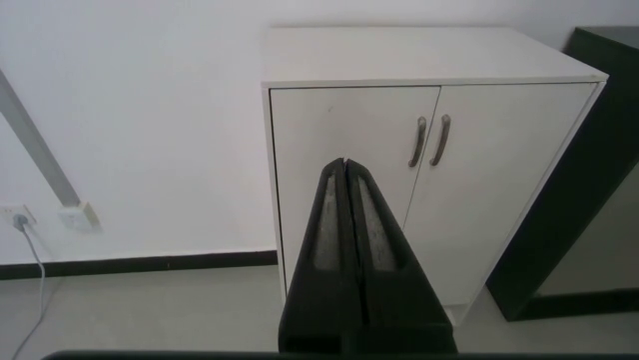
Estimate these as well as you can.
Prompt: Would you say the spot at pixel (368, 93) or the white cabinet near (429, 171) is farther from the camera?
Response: The white cabinet near (429, 171).

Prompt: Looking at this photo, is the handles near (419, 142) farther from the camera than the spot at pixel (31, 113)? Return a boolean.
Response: False

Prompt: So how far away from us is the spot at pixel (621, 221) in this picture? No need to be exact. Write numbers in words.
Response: Six hundred seventy-nine millimetres.

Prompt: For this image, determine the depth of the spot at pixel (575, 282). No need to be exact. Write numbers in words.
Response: Eight hundred thirty-eight millimetres.

